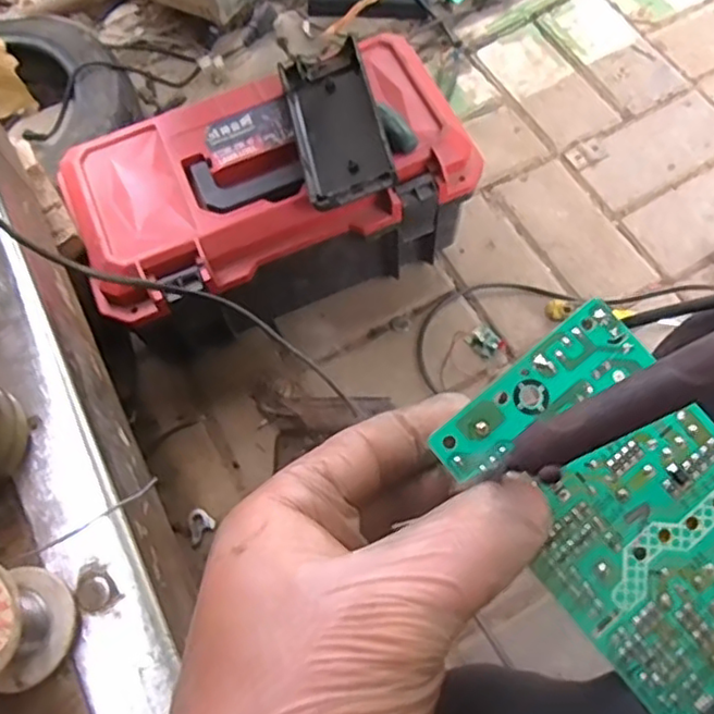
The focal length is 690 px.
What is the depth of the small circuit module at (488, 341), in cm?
71.6
